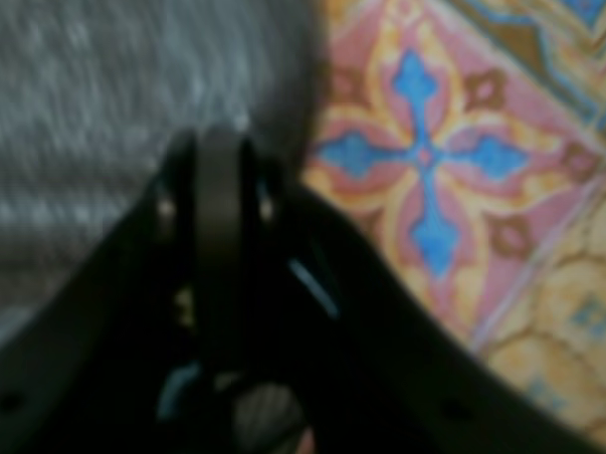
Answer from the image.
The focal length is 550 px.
How far does the spot at pixel x=385, y=97 sit from the spot at pixel x=110, y=36 (metres)? Format: JSON

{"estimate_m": 0.079}

Need the farther of the spot at pixel x=555, y=101 and the spot at pixel x=85, y=97 from the camera. Format: JSON

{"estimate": "spot at pixel x=555, y=101"}

Give me the range from the camera to the spot at pixel x=321, y=36. Answer in metres. Format: JSON

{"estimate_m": 0.164}

Guess how far the spot at pixel x=110, y=36 is from the lens. Answer in metres. Format: JSON

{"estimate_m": 0.135}

